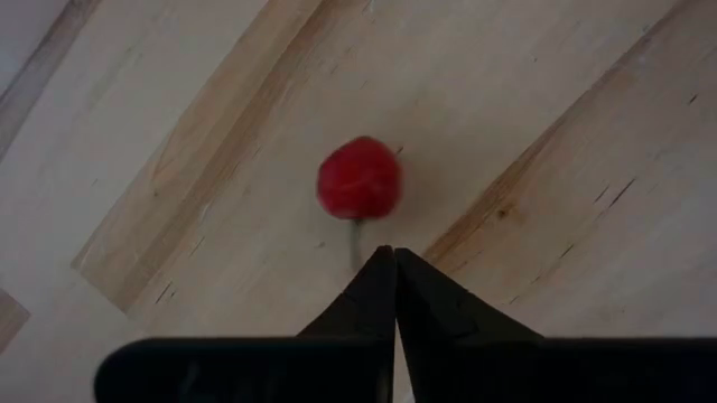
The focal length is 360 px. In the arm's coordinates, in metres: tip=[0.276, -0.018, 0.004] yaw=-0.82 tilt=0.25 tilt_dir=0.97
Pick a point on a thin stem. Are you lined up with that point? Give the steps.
Thin stem: at (356, 241)
Where the gripper would land: (393, 255)
Error right in the picture ≈ -0.013 m
Error up in the picture ≈ 0.005 m
Picture right, in the arm's axes = (cos(yaw), sin(yaw)) = (cos(-0.82), sin(-0.82)) = (0.682, -0.731)
Picture up, in the arm's axes = (-sin(yaw), cos(yaw)) = (0.731, 0.682)
Move = error right × picture right + error up × picture up = -0.013 × (0.682, -0.731) + 0.005 × (0.731, 0.682) = (-0.005, 0.013) m
Goal = tip + move = (0.276, -0.018) + (-0.005, 0.013) = (0.271, -0.005) m
Length of the move = √((-0.005)² + 0.013²) = 0.014 m
Lined up (within 0.02 m)? 0.014 < 0.02, so yes
